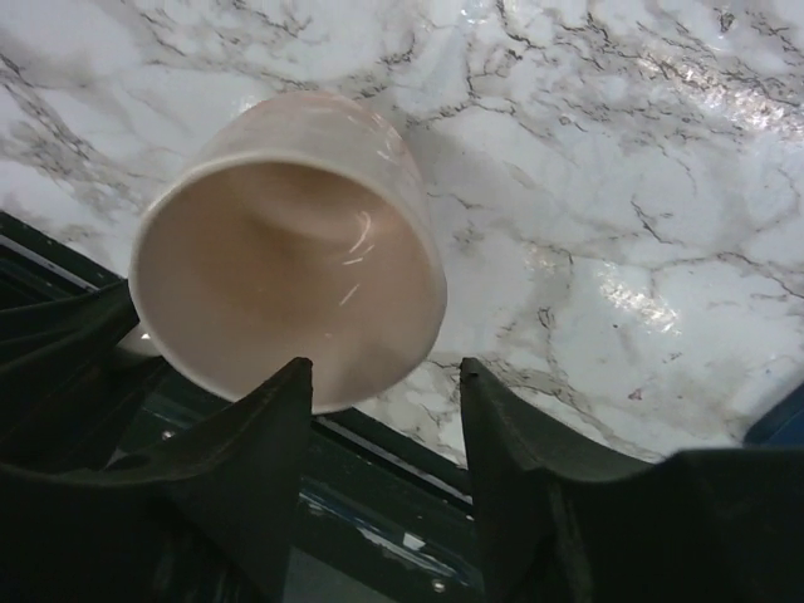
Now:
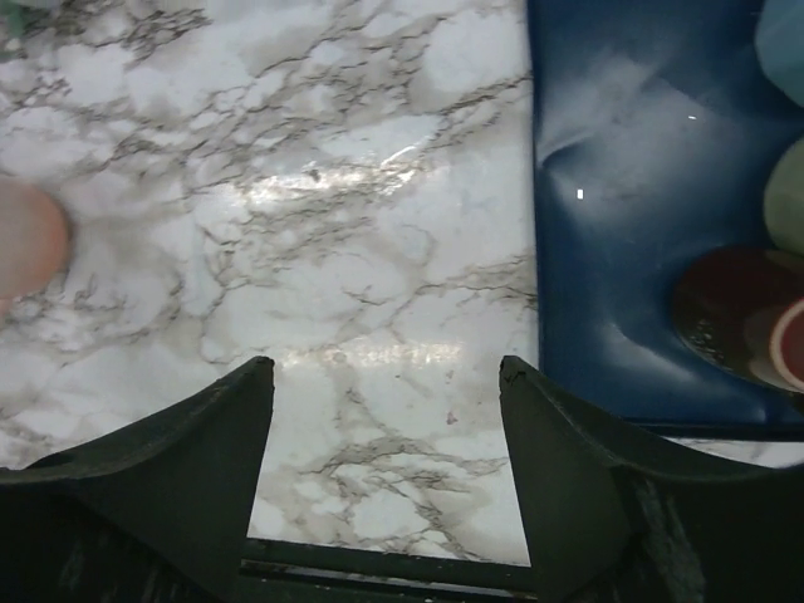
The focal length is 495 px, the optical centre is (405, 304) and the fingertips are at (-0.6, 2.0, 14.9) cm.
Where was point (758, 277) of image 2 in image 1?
out of view
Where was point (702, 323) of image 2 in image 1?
out of view
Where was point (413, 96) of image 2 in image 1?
out of view
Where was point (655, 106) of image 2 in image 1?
out of view
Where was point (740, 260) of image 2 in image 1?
out of view
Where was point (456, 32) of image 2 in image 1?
out of view
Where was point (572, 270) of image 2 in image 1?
out of view
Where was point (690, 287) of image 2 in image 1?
out of view
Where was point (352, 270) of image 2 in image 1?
[664, 183]
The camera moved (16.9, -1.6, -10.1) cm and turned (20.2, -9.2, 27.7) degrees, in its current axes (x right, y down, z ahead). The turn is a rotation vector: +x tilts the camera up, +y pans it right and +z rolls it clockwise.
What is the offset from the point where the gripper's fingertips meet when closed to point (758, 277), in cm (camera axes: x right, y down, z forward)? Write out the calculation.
In image 1: out of view, so can't triangulate
Depth by eye ≈ 22.6 cm
Right of the camera ≈ 16.3 cm
Down from the camera ≈ -1.3 cm
From the fingertips = (right, down, depth) - fingertips = (16.3, -1.3, 22.6) - (-0.6, 2.0, 14.9) = (16.9, -3.3, 7.7) cm
Is that point where the fingertips would close? no
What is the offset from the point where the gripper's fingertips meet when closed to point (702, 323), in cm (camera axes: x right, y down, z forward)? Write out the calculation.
In image 1: out of view, so can't triangulate
Depth by eye ≈ 24.6 cm
Right of the camera ≈ 15.0 cm
Down from the camera ≈ 1.0 cm
From the fingertips = (right, down, depth) - fingertips = (15.0, 1.0, 24.6) - (-0.6, 2.0, 14.9) = (15.6, -1.0, 9.7) cm
Is that point where the fingertips would close? no
